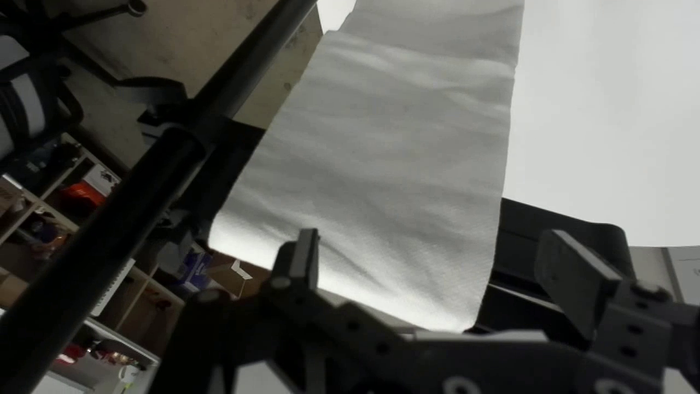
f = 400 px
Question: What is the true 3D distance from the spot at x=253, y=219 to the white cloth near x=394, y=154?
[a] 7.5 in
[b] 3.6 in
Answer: b

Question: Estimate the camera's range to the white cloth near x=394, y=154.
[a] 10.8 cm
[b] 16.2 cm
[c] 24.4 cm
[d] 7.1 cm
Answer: c

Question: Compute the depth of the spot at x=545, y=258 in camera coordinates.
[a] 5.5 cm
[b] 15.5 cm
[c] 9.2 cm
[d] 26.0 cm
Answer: b

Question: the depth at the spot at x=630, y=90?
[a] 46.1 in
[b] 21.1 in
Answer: b

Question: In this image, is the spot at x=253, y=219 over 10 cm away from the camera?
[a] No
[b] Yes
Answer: b

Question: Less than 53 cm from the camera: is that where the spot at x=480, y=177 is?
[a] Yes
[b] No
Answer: a

